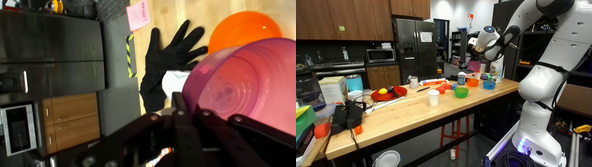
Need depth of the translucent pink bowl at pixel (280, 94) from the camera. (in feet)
0.6
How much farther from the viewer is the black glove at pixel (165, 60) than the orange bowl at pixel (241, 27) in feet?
0.4
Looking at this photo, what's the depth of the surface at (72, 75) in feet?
8.1
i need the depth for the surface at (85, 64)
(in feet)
8.6
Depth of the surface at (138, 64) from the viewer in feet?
2.0
